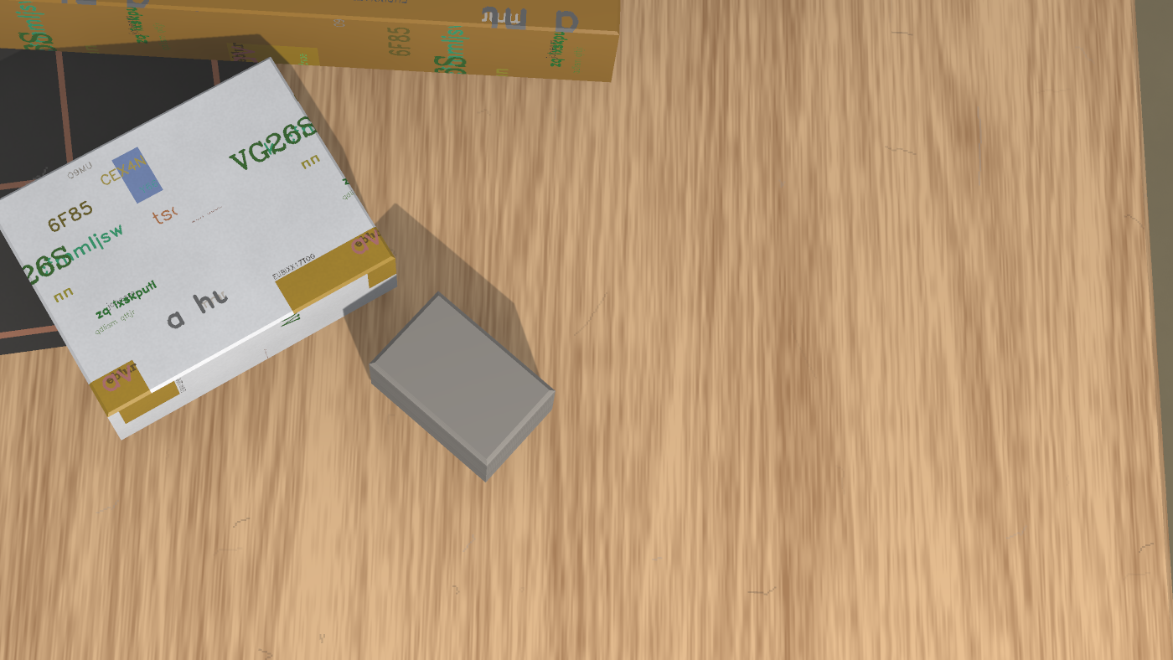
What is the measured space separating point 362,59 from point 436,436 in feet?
0.376

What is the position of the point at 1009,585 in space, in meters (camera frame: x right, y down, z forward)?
(0.118, 0.071, 0.606)

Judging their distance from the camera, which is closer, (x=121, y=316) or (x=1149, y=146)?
(x=121, y=316)

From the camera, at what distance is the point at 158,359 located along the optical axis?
58.2 cm

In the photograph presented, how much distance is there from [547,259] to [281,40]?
99mm

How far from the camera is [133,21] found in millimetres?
612

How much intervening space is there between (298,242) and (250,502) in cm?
7.3

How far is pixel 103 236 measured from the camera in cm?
59.1

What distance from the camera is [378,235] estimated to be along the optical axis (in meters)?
0.595

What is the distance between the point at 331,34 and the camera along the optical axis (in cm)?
61.6

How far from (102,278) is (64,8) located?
7.9 centimetres

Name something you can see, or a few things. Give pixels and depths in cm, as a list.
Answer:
- box [196, 246]: 59.1 cm

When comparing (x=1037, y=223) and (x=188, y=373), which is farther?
(x=1037, y=223)

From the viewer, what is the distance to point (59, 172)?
0.595m

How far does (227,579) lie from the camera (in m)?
0.593

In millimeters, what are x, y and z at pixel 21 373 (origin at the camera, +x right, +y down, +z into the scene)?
(-158, 12, 606)

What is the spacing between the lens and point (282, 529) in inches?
23.54

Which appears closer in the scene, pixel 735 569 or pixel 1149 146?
pixel 735 569
